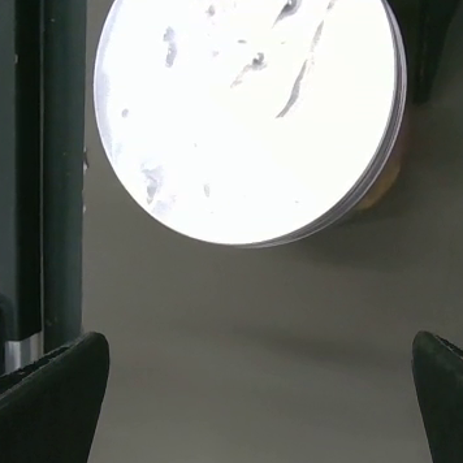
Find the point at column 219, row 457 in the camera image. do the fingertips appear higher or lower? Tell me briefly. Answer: In the camera image, the fingertips appear higher than the point at column 219, row 457.
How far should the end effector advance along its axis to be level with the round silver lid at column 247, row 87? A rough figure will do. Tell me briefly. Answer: 4 cm or so.
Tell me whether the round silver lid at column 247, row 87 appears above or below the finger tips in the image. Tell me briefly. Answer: The round silver lid at column 247, row 87 appears above the finger tips in the image.
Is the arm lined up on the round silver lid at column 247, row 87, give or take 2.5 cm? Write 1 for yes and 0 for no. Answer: 0
